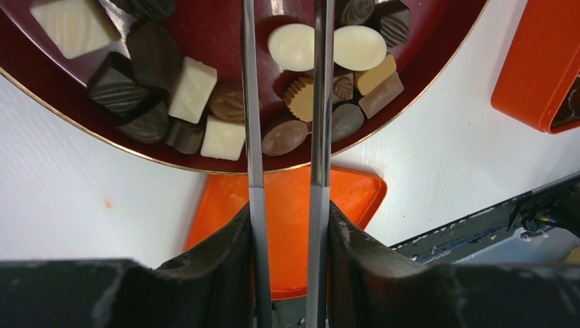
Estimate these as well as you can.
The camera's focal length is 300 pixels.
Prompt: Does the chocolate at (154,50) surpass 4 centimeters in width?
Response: No.

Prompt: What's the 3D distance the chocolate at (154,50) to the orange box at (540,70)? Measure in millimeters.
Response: About 302 millimeters.

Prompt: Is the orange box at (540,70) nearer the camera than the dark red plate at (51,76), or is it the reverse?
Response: The dark red plate.

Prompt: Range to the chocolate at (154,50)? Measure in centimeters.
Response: About 14.8 centimeters.

